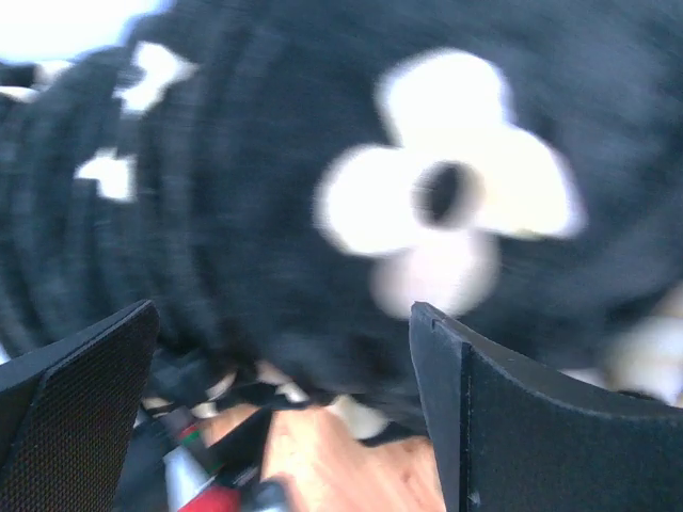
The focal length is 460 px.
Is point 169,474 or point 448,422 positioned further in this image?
point 169,474

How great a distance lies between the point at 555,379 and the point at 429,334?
4.4 centimetres

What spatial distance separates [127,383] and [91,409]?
0.070 ft

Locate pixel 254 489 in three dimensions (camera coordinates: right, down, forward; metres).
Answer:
(-0.040, 0.106, 0.205)

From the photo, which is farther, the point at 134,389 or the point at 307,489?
the point at 307,489

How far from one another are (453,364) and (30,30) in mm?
434

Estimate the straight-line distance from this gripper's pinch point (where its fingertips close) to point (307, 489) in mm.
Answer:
311

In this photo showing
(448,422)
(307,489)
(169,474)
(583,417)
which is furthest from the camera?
(307,489)

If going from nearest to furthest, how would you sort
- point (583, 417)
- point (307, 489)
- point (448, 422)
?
point (583, 417), point (448, 422), point (307, 489)

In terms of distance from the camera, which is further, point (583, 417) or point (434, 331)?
point (434, 331)

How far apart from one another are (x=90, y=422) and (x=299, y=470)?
0.349 m

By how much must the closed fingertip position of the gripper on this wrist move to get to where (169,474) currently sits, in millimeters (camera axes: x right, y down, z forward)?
(-73, 98, 89)

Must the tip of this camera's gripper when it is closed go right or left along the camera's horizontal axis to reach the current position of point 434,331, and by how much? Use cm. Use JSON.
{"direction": "right", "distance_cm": 4.4}

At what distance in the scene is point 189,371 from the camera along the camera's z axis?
0.743ft

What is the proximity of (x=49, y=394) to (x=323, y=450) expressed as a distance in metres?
0.350

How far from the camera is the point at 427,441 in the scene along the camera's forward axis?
0.343 meters

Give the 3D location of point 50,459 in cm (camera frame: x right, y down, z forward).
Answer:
(-5.5, 3.9, 8.2)

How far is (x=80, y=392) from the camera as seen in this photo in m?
0.094

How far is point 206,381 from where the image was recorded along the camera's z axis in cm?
22.9

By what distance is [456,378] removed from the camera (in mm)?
109

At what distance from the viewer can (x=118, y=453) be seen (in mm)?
114

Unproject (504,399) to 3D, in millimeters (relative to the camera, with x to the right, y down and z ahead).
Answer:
(29, 26, 85)

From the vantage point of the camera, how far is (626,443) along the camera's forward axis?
0.178 feet

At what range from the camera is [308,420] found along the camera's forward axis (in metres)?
0.418

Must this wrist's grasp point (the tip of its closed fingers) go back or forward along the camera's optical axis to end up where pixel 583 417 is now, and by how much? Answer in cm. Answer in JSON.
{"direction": "back", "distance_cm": 8.6}

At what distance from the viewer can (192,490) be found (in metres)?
0.231
